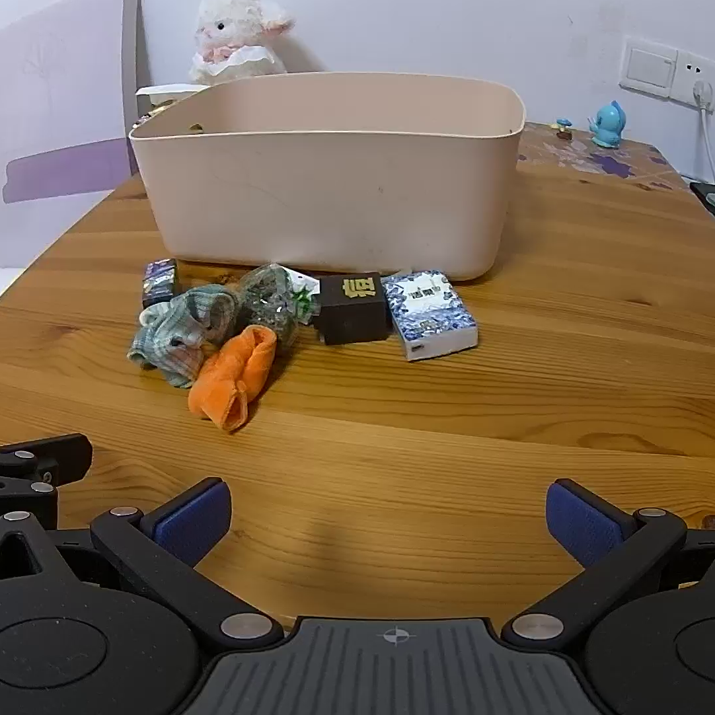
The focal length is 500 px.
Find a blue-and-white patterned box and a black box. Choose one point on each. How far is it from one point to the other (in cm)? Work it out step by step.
Blue-and-white patterned box: at (430, 315), depth ≈ 30.1 cm
Black box: at (351, 308), depth ≈ 29.9 cm
Difference across the image ≈ 4.9 cm
Depth difference = 30.1 - 29.9 = 0.2 cm
Total distance = √(difference across the image² + depth difference²) = √(4.9² + 0.2²) = 4.9 cm
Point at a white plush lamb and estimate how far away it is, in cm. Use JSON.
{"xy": [237, 37], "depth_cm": 55.9}
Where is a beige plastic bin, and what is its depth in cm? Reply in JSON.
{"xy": [326, 196], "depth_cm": 30.8}
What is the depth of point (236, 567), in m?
0.207
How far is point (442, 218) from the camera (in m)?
0.313
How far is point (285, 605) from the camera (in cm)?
19.5
